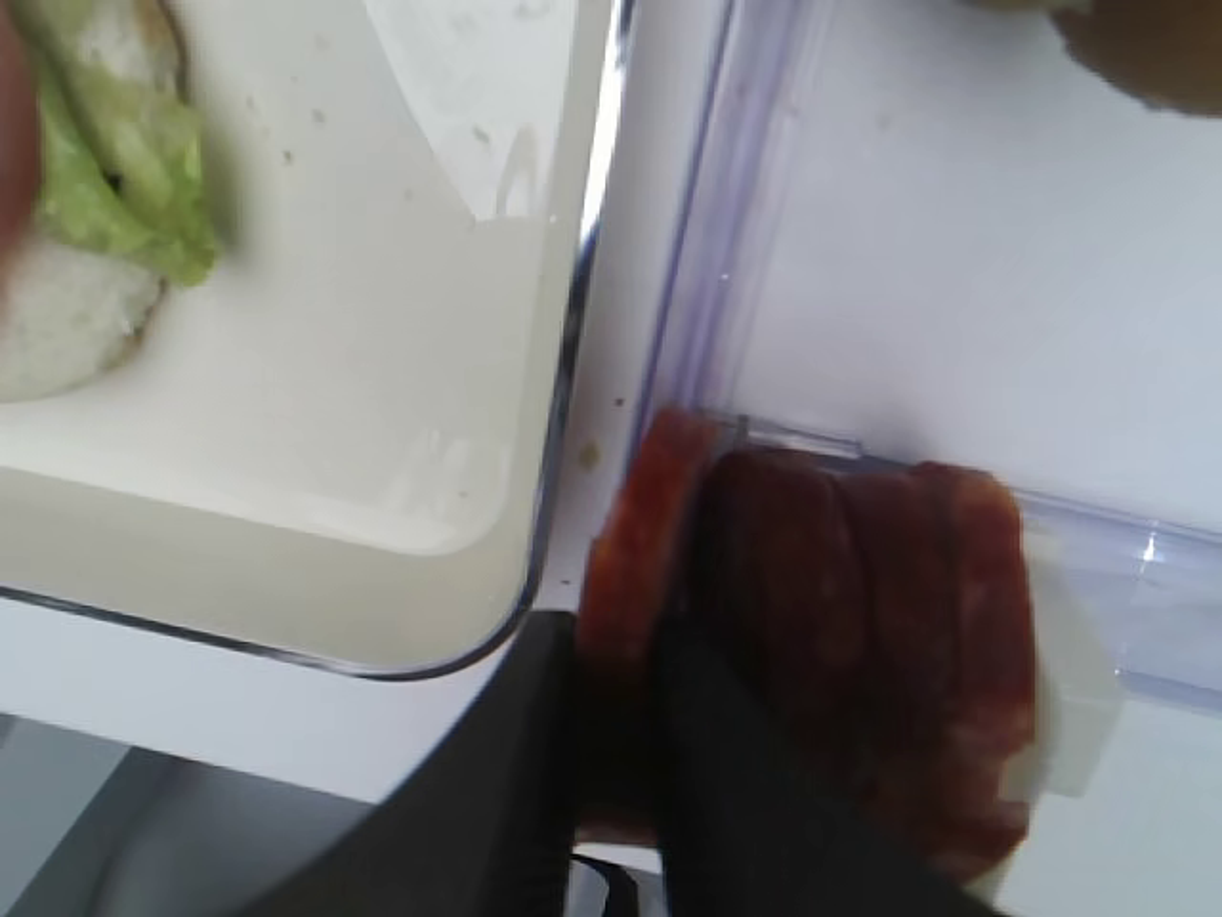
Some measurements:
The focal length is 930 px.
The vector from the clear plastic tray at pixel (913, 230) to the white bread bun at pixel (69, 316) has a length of 13.7 centimeters.
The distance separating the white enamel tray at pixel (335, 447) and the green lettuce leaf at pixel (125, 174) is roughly 5.9 centimeters.
